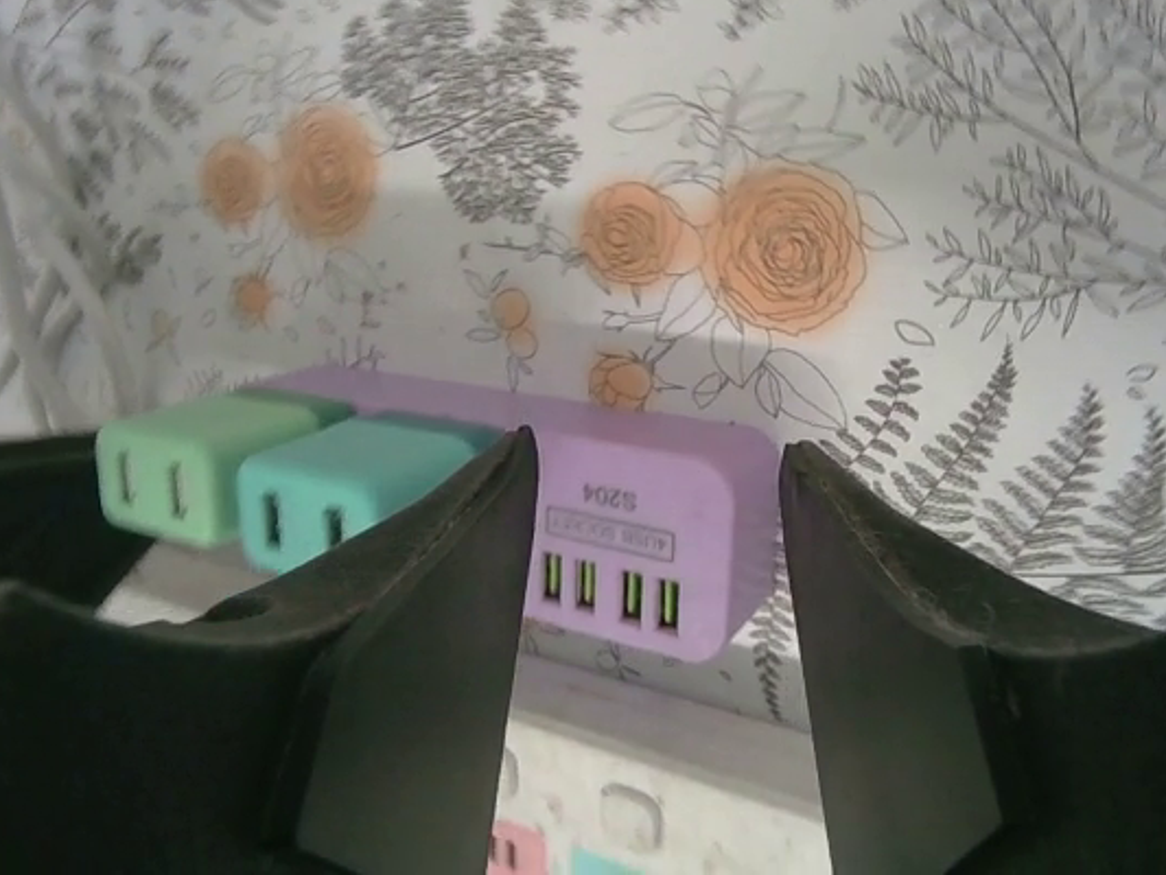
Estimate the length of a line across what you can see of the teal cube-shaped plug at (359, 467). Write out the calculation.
Physical span ≈ 4.8 cm
Edges: (240, 528), (443, 426)
Apparent span = √((443 − 240)² + (528 − 426)²) = 227 px
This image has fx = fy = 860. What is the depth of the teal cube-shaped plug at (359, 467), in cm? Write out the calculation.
Depth = focal length × physical span / apparent span = 860 × 4.8 / 227 = 18.2 cm
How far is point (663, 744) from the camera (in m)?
0.209
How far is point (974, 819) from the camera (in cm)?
6.2
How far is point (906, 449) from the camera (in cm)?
19.9
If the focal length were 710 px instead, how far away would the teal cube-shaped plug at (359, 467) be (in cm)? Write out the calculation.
Depth = focal length × physical span / apparent span = 710 × 4.8 / 227 = 15.0 cm
